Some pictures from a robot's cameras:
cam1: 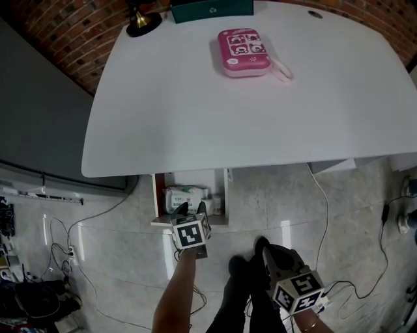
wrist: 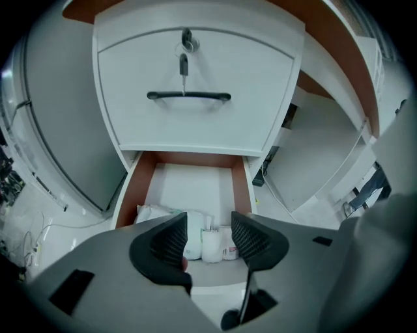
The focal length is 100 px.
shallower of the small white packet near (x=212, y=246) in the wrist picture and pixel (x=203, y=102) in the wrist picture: Pixel (x=203, y=102) in the wrist picture.
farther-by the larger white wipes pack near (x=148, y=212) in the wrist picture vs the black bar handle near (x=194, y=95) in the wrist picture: 9.8 cm.
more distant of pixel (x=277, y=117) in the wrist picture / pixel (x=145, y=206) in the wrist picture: Pixel (x=145, y=206) in the wrist picture.
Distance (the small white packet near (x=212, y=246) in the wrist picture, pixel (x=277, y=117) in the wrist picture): 30.8 cm.
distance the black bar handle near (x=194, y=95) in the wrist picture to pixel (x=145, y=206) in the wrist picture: 27.7 cm.
